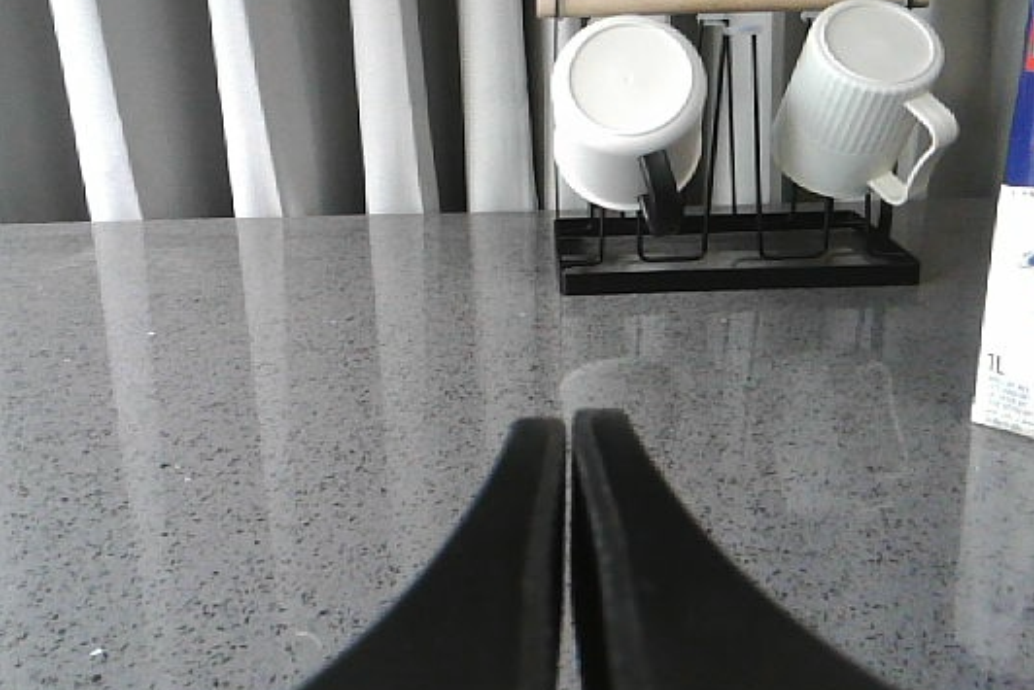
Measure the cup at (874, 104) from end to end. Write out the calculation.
Physical size ≈ 11.7 cm
Edge pixels: (839, 197), (910, 11)
Apparent size = √((910 − 839)² + (197 − 11)²) = 199 px
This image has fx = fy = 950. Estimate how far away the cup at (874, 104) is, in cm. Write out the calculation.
Depth = focal length × physical size / apparent size = 950 × 11.7 / 199 = 55.9 cm
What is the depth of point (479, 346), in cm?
51.7
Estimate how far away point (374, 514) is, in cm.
36.2
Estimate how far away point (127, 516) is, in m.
0.366
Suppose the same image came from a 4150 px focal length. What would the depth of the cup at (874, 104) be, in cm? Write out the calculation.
Depth = focal length × physical size / apparent size = 4150 × 11.7 / 199 = 244.0 cm
